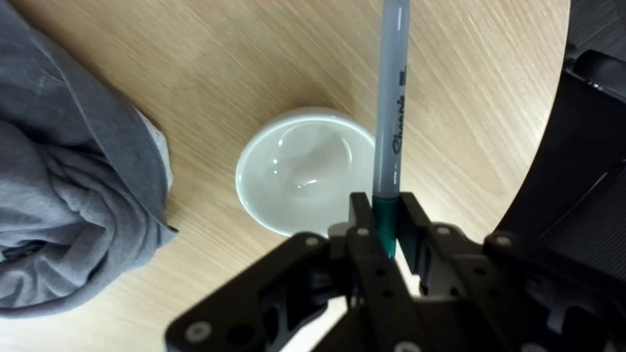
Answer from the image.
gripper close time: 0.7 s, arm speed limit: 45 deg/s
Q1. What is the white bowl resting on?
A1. The white bowl is resting on a wooden table.

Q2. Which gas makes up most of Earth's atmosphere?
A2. Nitrogen

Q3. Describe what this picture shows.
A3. A black gripper holds a Sharpie marker with a green end above a round wooden table, where a white bowl sits near a crumpled grey cloth.

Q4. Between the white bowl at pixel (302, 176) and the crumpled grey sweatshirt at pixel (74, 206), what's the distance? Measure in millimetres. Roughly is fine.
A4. The white bowl at pixel (302, 176) and the crumpled grey sweatshirt at pixel (74, 206) sit about 196 mm from each other.

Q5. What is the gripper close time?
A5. 0.7 s

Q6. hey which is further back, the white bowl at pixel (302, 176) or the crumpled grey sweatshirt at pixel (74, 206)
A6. Of the white bowl at pixel (302, 176) and the crumpled grey sweatshirt at pixel (74, 206), the camera is farther from the white bowl.

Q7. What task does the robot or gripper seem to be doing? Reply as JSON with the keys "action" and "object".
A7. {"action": "holding", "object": "marker pen"}

